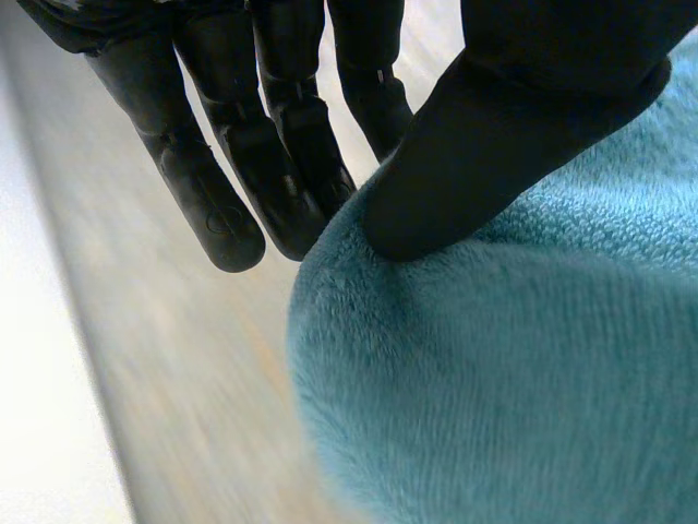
- What's the length of the vector from pixel [191, 313] to pixel [141, 455]?
1: 10 cm
2: 33 cm
3: 19 cm
- 3
- Any idea how far pixel [52, 412] is from pixel [101, 479]?
1: 10 cm
2: 14 cm
- 1
- Where along the depth axis is pixel [191, 313], counting from the camera?
1: 59 cm
2: 27 cm
3: 128 cm
4: 279 cm
- 1
- Depth estimate for pixel [141, 455], please.
1: 53 cm
2: 99 cm
- 1
- pixel [135, 185] vs pixel [101, 479], which is further away
1: pixel [101, 479]
2: pixel [135, 185]
- 2
- Check whether the distance from the camera to pixel [295, 503] exceeds 20 cm.
1: Yes
2: No
- 1
- 20 cm — is pixel [52, 412] closer than that to the camera?
1: Yes
2: No
- 2
